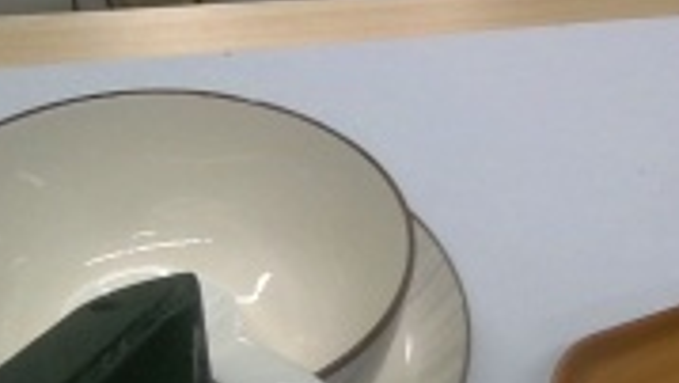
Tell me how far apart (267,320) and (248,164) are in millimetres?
44

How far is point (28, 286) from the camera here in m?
0.219

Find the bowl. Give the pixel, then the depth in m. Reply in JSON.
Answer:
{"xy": [142, 229], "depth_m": 0.236}

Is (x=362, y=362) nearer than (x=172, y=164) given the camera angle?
Yes

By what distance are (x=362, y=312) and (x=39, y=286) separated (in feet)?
0.262

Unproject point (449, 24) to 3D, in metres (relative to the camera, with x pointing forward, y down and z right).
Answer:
(0.515, -0.103, 0.069)

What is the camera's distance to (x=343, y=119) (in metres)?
0.379

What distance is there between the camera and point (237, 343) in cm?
18.5

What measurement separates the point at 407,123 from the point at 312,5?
0.165 meters

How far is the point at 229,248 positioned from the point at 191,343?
151 millimetres

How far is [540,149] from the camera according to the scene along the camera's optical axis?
0.374 meters

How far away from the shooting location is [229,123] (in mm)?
241

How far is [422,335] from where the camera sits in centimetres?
24.4

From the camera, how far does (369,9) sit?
20.62 inches

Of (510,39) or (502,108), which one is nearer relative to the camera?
(502,108)

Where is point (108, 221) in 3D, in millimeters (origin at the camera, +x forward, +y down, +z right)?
(233, 9, -59)

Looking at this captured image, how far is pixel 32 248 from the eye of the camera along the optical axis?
0.731 ft

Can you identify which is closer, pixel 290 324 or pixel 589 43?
pixel 290 324
